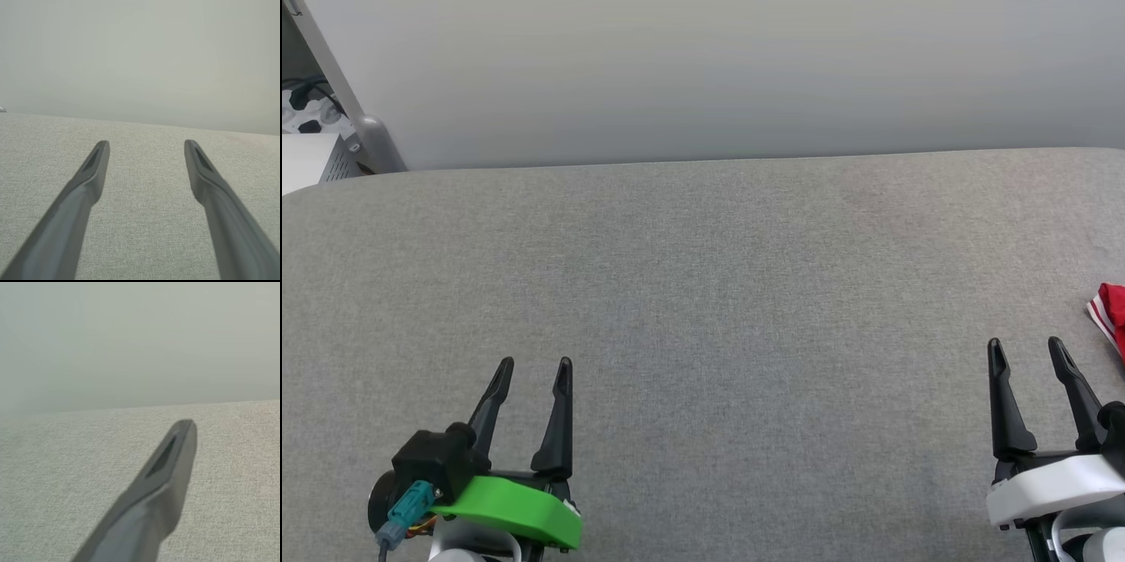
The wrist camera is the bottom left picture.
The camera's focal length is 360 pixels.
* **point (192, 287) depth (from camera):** 62 centimetres
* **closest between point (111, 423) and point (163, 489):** Point (163, 489)
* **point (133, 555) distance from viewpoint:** 7 centimetres
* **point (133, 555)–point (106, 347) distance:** 72 centimetres
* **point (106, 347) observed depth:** 77 centimetres
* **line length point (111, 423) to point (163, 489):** 41 centimetres
